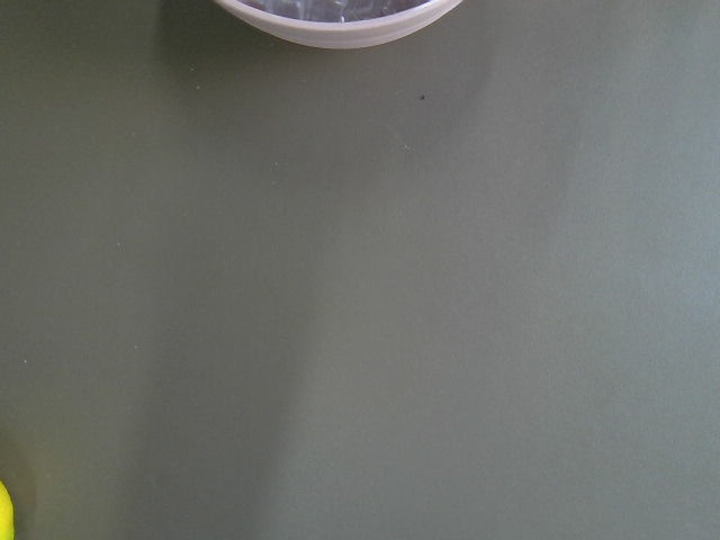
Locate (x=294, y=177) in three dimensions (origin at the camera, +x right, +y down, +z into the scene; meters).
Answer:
(-0.041, -0.056, 0.319)

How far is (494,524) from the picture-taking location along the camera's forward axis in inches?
12.58

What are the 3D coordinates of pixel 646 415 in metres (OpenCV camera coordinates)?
(0.173, 0.089, 0.315)

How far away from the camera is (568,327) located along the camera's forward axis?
315mm

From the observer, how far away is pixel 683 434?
0.314 metres

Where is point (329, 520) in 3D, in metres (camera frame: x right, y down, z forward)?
(-0.020, 0.157, 0.323)

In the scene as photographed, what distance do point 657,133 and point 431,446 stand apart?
23.3cm

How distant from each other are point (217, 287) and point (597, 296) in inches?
9.13

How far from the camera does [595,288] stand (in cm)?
31.4

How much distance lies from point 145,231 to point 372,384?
6.67 inches

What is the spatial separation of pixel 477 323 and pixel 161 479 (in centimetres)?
22.0

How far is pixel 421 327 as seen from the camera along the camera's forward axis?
0.318 metres

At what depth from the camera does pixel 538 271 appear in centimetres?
31.5

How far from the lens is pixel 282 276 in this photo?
0.320m

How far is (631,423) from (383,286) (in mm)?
172

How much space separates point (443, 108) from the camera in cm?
31.5

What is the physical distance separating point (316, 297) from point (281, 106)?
0.119m

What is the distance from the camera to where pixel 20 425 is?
328 millimetres
